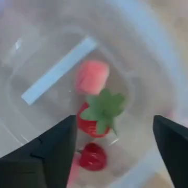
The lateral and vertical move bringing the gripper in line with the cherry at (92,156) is 1 in to the left and 2 in down.
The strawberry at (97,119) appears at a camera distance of 6 in.
